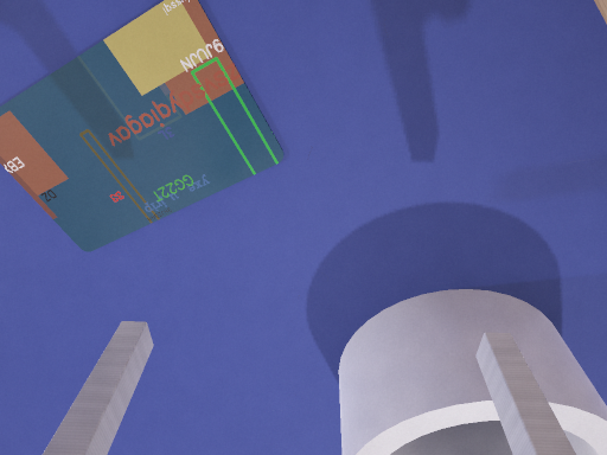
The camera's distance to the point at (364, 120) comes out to 13 centimetres.
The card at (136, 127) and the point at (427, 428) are 13 centimetres apart.
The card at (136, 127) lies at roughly 13 centimetres from the camera.
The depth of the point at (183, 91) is 12 centimetres.
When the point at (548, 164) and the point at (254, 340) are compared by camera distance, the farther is the point at (254, 340).
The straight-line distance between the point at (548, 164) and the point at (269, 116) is 9 centimetres.
